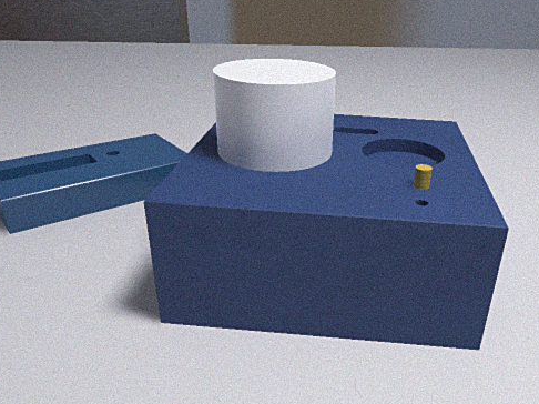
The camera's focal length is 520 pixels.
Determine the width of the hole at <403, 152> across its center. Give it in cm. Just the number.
4.1
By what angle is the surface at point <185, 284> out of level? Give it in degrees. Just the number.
90
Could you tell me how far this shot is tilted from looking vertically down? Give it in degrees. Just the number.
65
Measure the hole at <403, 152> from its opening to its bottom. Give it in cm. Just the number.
0.7
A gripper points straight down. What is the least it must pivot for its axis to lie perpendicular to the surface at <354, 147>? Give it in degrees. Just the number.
0
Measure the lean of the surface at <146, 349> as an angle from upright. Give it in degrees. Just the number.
90
